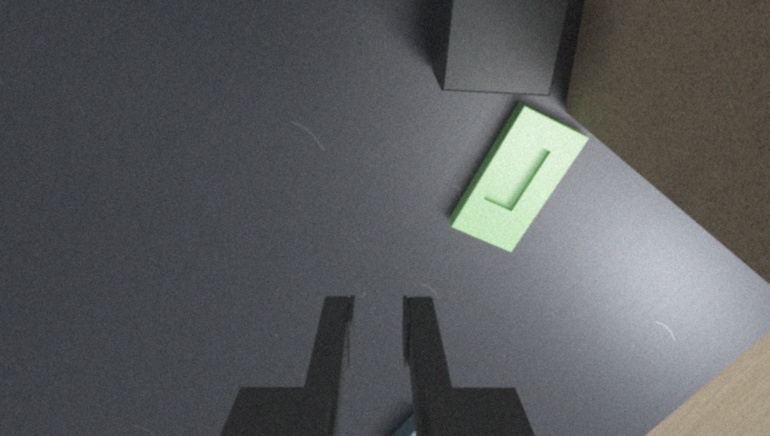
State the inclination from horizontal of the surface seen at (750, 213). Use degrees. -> 90 degrees.
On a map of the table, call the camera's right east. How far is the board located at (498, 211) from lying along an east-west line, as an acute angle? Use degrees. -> 65 degrees.
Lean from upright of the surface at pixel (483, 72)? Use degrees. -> 90 degrees.
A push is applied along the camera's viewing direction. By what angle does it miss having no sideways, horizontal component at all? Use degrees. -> 27 degrees.
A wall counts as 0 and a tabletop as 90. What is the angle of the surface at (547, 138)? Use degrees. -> 90 degrees.
